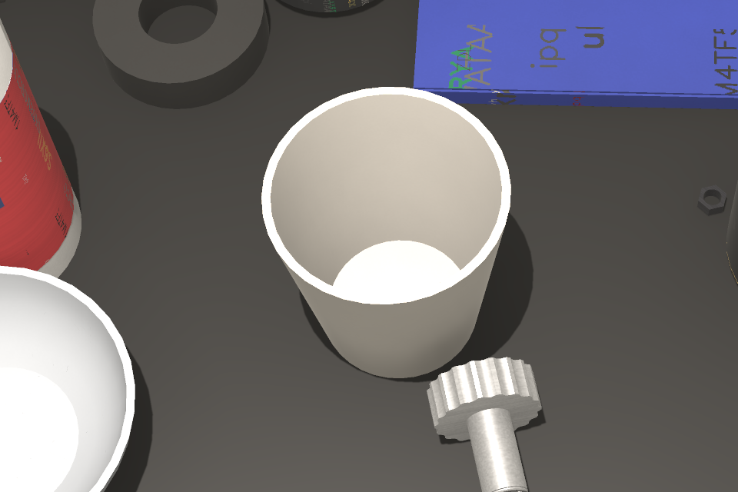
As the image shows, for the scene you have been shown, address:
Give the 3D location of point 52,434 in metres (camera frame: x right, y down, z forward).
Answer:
(-0.115, 0.069, 0.678)

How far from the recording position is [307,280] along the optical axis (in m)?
0.607

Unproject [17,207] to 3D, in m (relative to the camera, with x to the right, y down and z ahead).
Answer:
(-0.125, -0.014, 0.660)

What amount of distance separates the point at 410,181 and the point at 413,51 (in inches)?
3.65

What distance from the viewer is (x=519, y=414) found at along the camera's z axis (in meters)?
0.656

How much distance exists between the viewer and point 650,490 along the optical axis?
25.87 inches

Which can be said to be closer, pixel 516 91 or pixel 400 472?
pixel 400 472

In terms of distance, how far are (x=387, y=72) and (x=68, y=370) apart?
17.6 centimetres

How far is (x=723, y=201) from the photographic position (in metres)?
0.703

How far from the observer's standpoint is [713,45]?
73.1 cm

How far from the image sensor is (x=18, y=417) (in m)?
0.683

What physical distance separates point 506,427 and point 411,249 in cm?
9.1

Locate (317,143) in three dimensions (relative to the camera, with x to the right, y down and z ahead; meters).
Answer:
(-0.018, -0.036, 0.646)

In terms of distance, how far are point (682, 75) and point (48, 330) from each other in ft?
0.862

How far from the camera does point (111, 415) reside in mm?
668

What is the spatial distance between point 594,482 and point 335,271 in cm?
12.5

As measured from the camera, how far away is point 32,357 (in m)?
0.691

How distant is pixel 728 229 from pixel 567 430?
9.7 cm

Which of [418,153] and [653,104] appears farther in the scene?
[653,104]

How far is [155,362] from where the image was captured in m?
0.694

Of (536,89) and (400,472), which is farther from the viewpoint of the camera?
(536,89)
